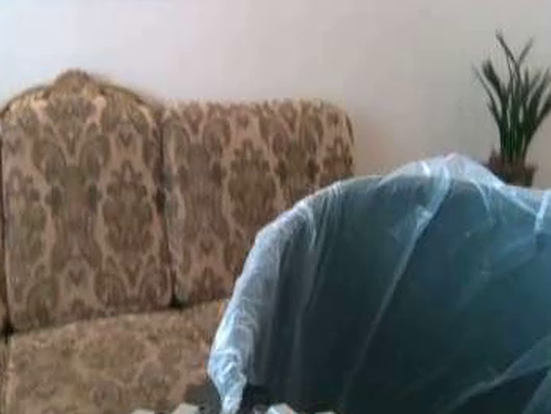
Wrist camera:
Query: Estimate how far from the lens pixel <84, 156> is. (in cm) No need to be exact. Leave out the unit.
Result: 159
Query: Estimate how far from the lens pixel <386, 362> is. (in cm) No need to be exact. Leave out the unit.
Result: 30
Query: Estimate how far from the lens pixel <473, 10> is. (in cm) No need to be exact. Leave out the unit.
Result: 263
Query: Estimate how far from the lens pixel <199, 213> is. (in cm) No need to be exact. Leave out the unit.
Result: 173
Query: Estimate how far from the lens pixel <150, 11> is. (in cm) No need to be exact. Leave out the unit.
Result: 193
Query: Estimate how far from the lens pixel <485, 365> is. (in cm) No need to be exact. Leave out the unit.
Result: 29
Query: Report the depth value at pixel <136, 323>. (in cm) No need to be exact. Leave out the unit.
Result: 152
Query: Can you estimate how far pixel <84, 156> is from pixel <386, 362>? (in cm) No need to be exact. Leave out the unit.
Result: 147
